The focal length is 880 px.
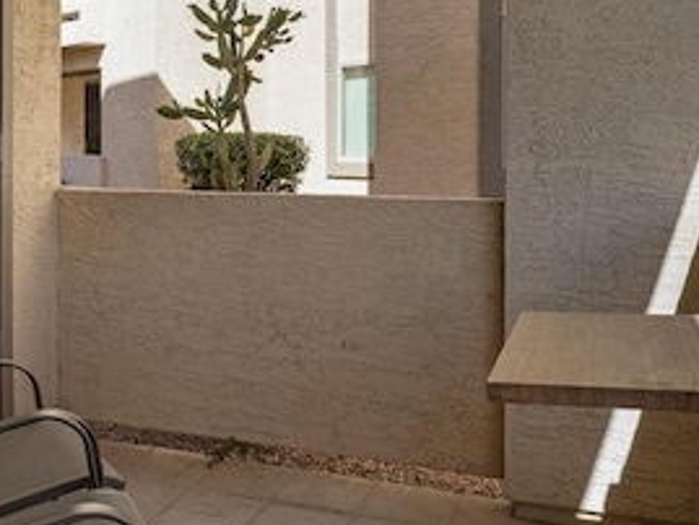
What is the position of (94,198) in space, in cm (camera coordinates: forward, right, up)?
(397, -118, 30)

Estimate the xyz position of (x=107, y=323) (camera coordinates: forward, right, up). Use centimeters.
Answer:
(404, -112, -27)

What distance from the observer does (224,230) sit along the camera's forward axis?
3.82 m

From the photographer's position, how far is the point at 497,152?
7.38 m

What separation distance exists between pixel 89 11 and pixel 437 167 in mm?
5076

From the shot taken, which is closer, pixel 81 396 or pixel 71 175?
pixel 81 396

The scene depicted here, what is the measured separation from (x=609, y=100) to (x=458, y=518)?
64.7 inches

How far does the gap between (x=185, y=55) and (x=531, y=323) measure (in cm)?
796

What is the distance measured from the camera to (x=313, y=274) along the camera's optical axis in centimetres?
373

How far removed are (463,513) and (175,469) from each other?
1.21 meters

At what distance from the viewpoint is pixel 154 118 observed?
9.16 m

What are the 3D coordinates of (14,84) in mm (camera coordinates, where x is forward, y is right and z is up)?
(3633, -1446, 765)

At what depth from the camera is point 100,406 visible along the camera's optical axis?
4.09 m

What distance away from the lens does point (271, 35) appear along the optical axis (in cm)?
475

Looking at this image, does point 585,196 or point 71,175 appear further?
point 71,175

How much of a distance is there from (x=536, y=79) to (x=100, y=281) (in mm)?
2135

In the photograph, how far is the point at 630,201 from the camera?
3.25 meters

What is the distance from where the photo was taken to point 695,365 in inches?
72.0

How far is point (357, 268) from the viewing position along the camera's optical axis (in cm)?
367

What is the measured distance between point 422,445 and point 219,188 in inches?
64.4

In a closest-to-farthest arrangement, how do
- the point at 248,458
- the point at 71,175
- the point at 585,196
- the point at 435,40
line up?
the point at 585,196
the point at 248,458
the point at 435,40
the point at 71,175

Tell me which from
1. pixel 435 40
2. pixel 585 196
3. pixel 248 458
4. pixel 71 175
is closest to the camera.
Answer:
pixel 585 196

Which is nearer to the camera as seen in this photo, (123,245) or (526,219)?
(526,219)
